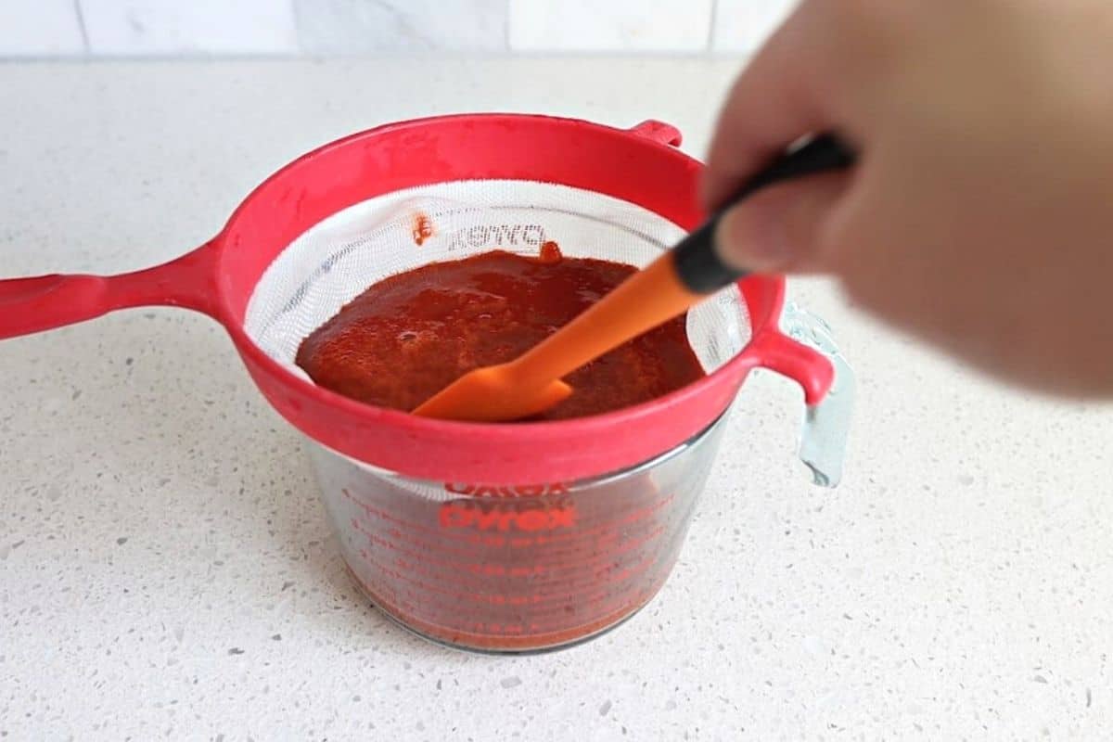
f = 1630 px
- In the real world, how wide is the black spatula handle at pixel x=784, y=167? Roughly is fine.
- 0.02 metres
- What's farther from the viewpoint: the black spatula handle at pixel x=784, y=167 or the measuring cup handle at pixel x=817, y=385?
[A] the measuring cup handle
[B] the black spatula handle
- A
- Report the depth value at the orange spatula at pixel x=617, y=312.
[A] 5.09 metres
[B] 0.51 metres
[C] 1.10 metres
[D] 2.37 metres
- B
